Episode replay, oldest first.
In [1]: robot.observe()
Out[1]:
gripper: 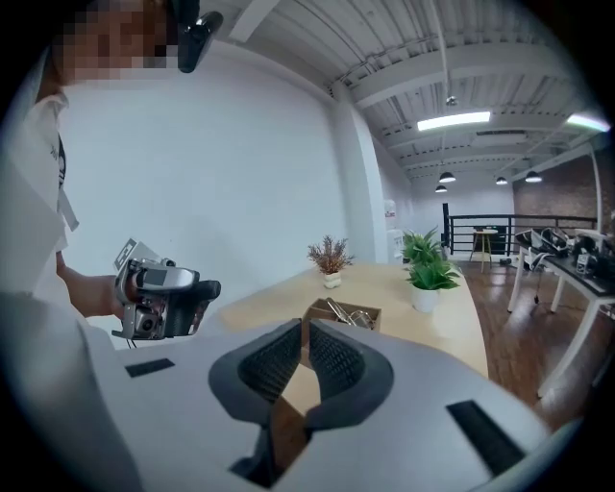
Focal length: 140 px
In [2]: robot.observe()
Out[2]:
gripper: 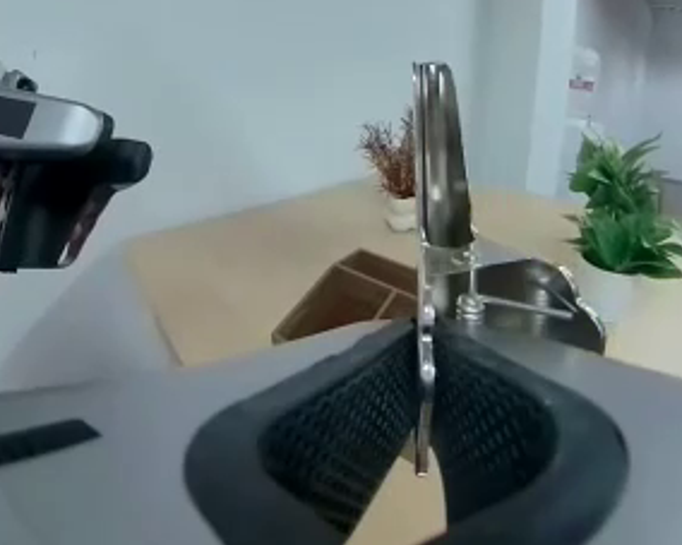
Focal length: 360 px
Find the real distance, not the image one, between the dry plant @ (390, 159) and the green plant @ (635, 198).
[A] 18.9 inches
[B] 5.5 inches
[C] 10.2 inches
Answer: A
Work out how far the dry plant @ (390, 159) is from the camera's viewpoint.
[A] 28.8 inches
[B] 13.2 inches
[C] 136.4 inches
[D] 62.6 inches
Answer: A
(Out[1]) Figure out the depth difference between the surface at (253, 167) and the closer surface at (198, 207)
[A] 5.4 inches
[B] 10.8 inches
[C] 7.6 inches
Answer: C
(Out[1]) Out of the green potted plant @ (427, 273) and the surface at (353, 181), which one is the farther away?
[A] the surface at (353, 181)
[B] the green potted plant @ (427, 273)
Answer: A
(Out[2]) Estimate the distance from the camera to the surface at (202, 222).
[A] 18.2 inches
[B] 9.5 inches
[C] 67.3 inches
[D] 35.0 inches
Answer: D
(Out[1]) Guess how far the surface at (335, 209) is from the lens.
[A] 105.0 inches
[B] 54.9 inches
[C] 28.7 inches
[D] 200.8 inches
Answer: B
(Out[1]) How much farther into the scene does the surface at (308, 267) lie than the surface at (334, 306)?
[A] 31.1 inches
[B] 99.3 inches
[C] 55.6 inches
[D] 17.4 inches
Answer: A
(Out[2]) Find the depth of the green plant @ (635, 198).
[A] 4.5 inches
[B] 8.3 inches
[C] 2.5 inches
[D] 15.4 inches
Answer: D
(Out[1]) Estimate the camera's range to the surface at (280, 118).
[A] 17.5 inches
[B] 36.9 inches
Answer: B
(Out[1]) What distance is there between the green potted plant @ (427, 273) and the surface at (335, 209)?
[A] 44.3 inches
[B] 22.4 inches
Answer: A
